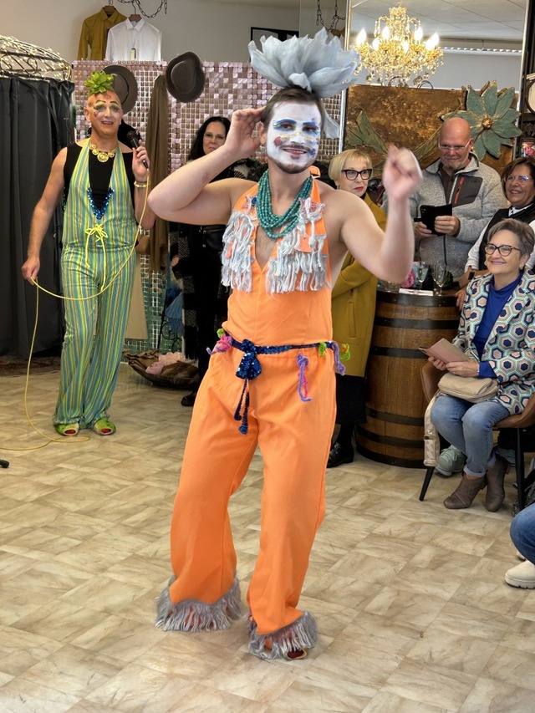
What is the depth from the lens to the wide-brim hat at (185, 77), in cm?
507.0
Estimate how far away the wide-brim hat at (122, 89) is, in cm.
510.9
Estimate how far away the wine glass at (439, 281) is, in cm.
427.3
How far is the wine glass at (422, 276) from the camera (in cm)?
438.3
